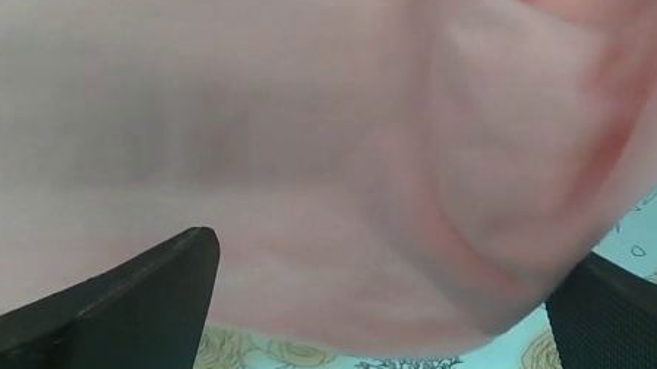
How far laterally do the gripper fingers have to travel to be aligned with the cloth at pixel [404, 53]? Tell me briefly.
0.9 cm right, more or less.
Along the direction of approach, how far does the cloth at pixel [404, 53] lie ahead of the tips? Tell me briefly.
Around 5.1 cm to go.
